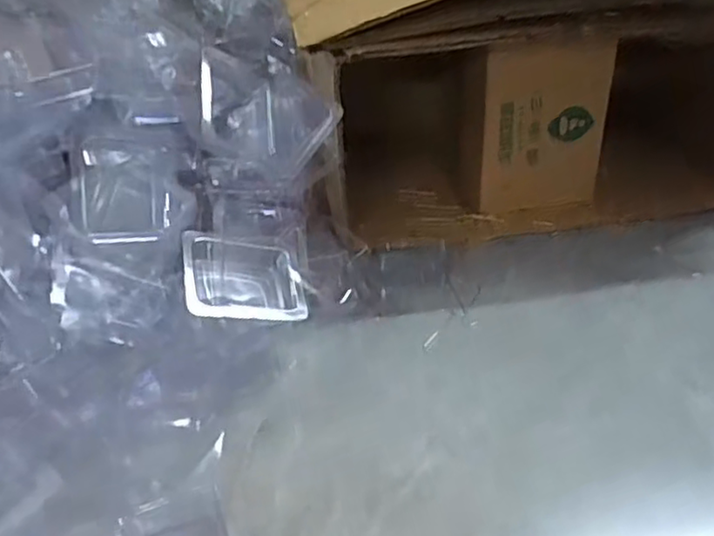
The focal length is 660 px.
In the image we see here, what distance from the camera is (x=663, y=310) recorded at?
0.635m

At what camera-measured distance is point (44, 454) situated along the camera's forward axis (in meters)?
0.455

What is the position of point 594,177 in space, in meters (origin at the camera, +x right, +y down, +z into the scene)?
(0.289, -0.110, 0.782)

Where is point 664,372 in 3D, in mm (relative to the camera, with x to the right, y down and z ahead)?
(268, 91, 561)

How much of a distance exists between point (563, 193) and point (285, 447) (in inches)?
18.20

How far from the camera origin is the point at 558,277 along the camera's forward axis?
69.0cm

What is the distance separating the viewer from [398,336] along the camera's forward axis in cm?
59.7

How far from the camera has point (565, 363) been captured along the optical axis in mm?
568

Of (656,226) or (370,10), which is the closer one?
(370,10)

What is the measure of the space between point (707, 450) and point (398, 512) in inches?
9.66

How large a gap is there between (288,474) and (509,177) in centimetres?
42.9

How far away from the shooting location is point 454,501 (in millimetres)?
459

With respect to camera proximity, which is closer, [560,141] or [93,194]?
[93,194]

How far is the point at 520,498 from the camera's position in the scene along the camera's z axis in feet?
1.502

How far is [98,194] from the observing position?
0.544 metres

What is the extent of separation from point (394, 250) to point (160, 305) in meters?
0.256

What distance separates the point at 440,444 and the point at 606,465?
12.3cm

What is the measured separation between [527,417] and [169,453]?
0.267 m

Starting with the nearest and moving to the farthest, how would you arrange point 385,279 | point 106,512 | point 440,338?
point 106,512
point 440,338
point 385,279

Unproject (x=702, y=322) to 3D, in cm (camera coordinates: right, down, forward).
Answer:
(33.1, 5.2, 61.1)

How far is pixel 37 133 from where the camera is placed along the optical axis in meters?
0.527

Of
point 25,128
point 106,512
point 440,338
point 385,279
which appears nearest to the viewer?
point 106,512
